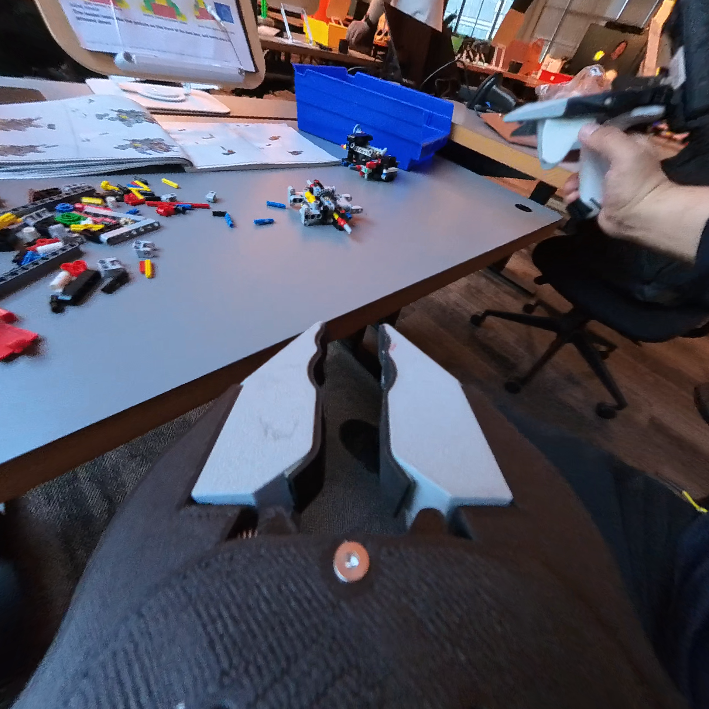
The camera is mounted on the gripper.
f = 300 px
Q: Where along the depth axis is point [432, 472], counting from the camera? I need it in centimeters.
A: 7 cm
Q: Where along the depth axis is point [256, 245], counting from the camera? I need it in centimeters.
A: 32 cm
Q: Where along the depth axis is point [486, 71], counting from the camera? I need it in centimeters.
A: 301 cm
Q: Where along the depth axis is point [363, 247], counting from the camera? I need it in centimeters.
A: 36 cm
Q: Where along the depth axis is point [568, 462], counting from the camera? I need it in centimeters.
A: 32 cm
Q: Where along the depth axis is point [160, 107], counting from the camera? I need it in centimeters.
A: 55 cm
